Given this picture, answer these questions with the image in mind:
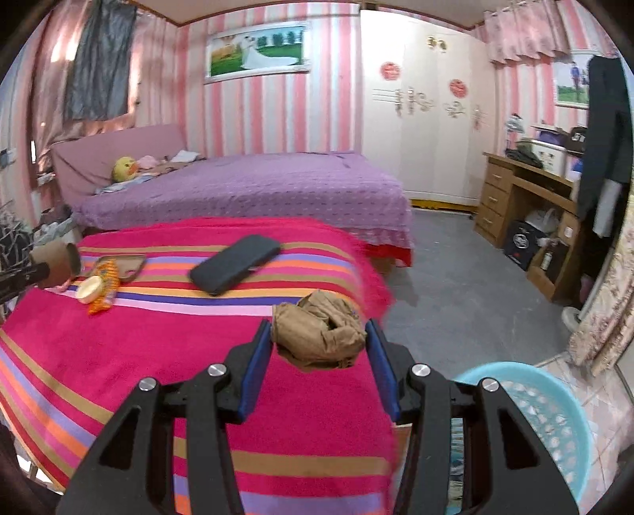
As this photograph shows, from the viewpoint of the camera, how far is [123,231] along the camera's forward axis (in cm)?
48.0

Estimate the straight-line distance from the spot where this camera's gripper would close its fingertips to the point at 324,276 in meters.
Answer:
0.228

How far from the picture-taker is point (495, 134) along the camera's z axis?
1915 millimetres

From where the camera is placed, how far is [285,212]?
1034 millimetres

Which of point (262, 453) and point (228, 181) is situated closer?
point (262, 453)

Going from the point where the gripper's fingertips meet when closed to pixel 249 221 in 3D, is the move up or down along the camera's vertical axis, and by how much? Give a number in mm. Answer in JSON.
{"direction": "up", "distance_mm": 120}

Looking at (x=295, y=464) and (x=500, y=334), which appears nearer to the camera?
(x=295, y=464)

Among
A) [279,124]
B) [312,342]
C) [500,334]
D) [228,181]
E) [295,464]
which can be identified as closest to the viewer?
[312,342]

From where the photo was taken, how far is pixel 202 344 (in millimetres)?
238

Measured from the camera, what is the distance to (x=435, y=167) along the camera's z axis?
218.6cm

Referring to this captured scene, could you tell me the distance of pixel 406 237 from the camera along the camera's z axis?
3.385 feet

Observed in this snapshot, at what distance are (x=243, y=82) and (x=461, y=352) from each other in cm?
326.1

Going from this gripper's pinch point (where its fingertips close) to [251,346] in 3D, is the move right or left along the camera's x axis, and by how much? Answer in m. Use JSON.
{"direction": "left", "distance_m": 0.028}

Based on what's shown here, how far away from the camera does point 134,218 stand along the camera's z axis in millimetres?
1039

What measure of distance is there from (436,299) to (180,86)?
11.805 feet

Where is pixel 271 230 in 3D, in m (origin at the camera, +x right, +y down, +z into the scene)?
(-0.090, -0.057, 0.465)

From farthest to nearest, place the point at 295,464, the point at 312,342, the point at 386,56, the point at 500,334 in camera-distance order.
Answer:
the point at 386,56
the point at 500,334
the point at 295,464
the point at 312,342

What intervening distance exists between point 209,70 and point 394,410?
346.8 cm

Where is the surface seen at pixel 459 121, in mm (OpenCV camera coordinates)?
(1473, -1444, 1911)

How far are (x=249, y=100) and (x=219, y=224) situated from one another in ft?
8.943

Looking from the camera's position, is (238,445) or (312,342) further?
(238,445)

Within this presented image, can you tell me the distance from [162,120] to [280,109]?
149.9 centimetres

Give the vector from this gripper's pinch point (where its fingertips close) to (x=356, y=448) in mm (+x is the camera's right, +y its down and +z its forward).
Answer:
(30, 116, 24)

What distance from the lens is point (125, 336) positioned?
0.231m

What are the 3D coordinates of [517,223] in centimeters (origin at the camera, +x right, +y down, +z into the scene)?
(152.8, -28.1, 139.2)

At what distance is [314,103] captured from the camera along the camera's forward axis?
2439 millimetres

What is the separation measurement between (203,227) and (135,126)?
250.5 cm
